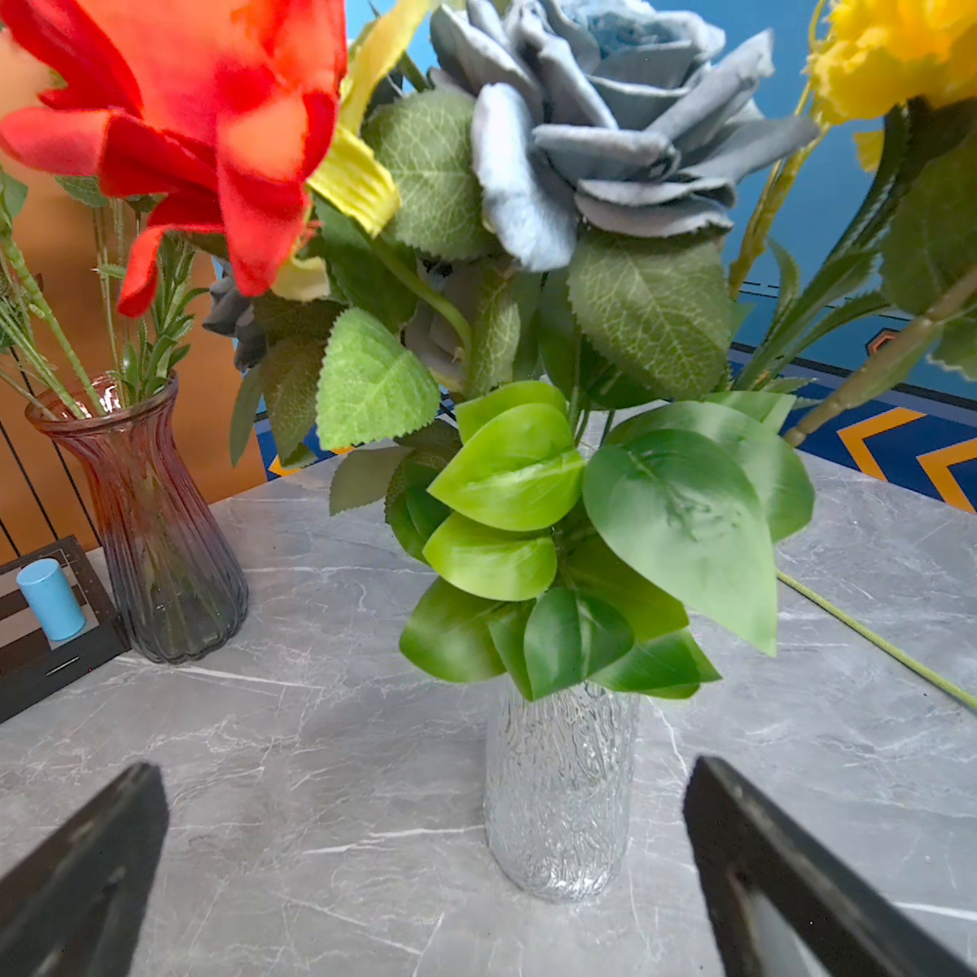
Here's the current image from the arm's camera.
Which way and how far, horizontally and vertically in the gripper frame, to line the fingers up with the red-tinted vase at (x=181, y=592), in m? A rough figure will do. 0.20 meters to the left, 0.19 meters down.
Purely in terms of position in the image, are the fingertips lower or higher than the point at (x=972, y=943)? Higher.
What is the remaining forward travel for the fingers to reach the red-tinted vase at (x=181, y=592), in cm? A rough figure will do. 29 centimeters.
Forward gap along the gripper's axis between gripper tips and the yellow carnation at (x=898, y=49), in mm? 90 millimeters.
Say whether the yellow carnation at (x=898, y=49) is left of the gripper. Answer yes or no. No.
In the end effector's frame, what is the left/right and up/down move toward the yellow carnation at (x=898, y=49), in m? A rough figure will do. 0.11 meters to the right, 0.11 meters up.
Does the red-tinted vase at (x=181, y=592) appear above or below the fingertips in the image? Above.
